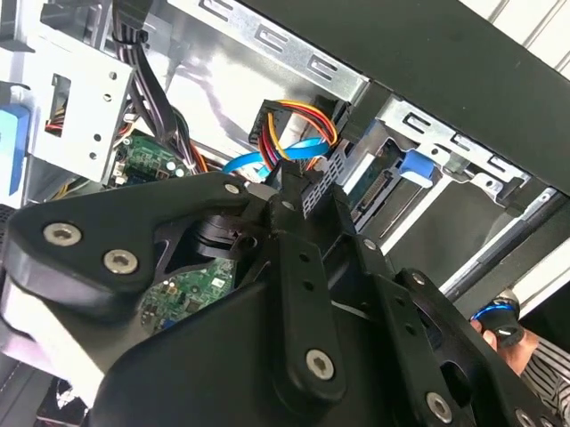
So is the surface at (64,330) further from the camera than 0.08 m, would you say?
nope

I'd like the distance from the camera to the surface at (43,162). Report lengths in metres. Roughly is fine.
0.18 m

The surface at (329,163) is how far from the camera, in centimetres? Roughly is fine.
23 cm

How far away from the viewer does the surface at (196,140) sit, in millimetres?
331 mm

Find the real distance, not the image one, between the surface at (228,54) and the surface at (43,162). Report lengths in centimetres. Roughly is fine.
17 cm

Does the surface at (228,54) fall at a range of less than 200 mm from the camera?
nope

